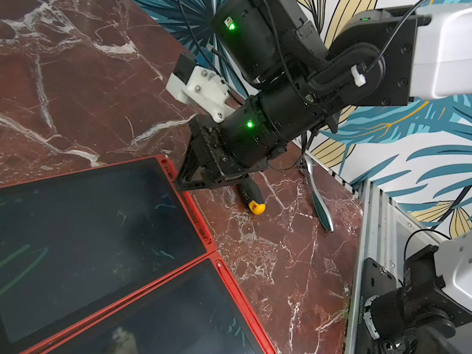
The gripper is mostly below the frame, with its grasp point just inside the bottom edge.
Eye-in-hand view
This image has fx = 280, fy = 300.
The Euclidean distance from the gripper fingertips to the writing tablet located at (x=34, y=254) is 270 millimetres.
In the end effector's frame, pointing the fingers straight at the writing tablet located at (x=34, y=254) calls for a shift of 218 millimetres to the left and 83 millimetres down.
